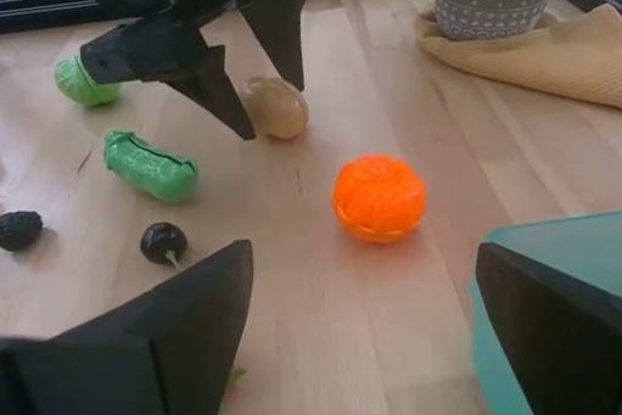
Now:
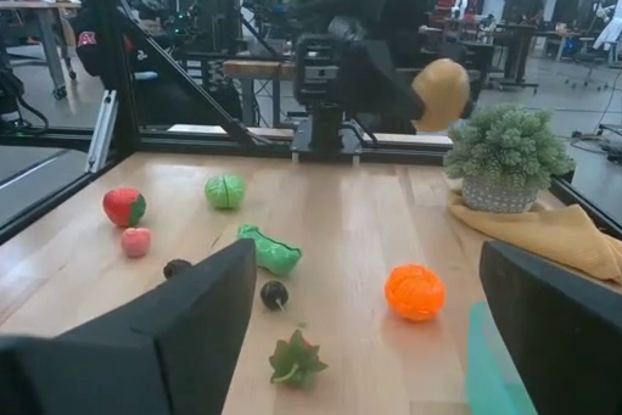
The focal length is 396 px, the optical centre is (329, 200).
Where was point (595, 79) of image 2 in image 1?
out of view
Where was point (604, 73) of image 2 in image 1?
out of view
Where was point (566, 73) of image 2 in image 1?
out of view
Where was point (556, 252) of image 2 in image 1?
[580, 86]
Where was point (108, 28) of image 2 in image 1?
out of view
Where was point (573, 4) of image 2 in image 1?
out of view
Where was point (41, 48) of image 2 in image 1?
out of view
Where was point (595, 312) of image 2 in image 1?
on the gripper
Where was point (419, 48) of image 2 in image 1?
out of view
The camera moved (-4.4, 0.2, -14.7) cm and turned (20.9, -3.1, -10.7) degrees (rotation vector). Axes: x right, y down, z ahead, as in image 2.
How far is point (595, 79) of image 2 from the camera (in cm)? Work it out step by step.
Same point in image 1: out of view, so can't triangulate
Estimated depth ≈ 435.6 cm
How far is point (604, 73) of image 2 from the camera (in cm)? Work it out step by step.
Same point in image 1: out of view, so can't triangulate
Estimated depth ≈ 430.8 cm
